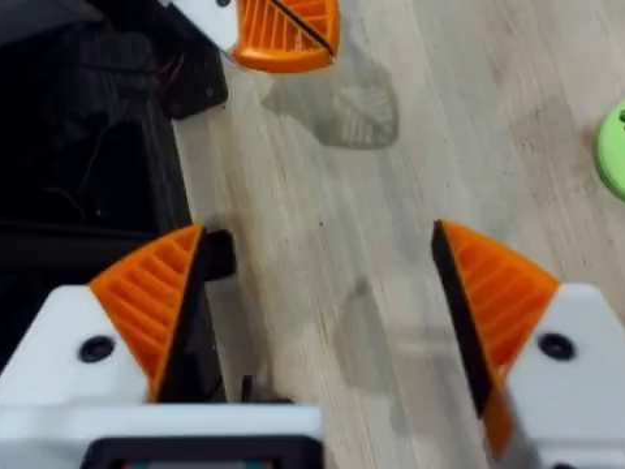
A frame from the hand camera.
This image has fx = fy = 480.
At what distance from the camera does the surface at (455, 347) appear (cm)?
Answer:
39.4 centimetres
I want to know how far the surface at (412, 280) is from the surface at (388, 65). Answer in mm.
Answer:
200 millimetres
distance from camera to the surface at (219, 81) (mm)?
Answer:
489 millimetres
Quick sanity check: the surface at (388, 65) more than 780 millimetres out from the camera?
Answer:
no
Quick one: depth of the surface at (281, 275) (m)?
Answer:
0.453 metres
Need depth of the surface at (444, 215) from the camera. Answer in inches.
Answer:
16.1 inches
